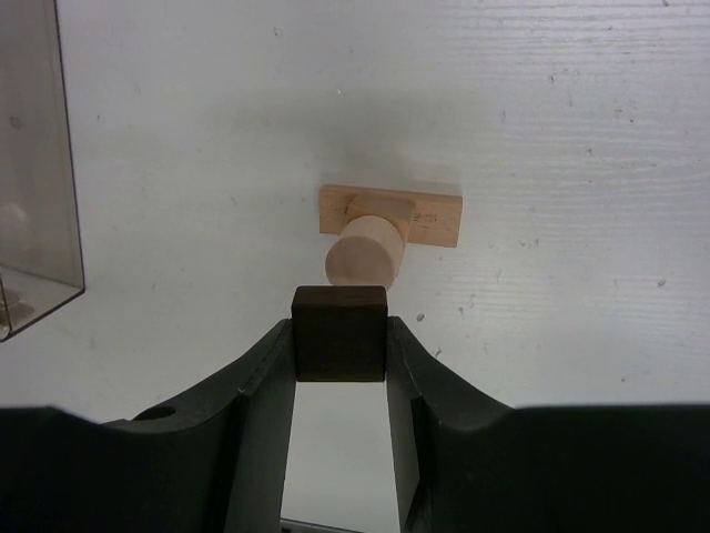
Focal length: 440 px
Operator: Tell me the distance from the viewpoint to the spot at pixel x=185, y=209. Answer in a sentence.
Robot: From the look of it, the spot at pixel x=185, y=209 is 26.8 centimetres from the camera.
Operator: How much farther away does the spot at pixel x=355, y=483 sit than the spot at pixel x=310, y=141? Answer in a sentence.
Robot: Along the optical axis, the spot at pixel x=355, y=483 is offset behind the spot at pixel x=310, y=141 by 10.1 centimetres.
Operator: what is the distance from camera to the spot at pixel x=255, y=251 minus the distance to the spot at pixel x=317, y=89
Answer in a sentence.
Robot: Subtracting the depth of the spot at pixel x=317, y=89 from that of the spot at pixel x=255, y=251 gives 4.6 centimetres.
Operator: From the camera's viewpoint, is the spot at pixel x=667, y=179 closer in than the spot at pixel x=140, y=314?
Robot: yep
